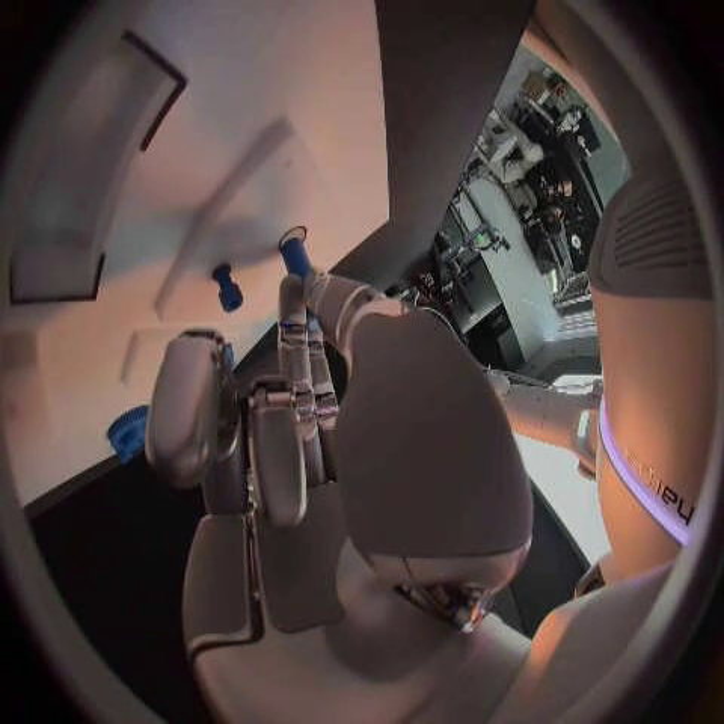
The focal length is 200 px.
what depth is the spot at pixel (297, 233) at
0.13 metres
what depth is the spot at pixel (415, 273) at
0.59 metres
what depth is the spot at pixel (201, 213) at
0.07 metres
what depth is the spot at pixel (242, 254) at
0.10 metres
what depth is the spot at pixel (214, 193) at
0.06 metres
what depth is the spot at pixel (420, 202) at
0.22 metres
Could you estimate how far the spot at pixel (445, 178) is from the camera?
0.20 metres
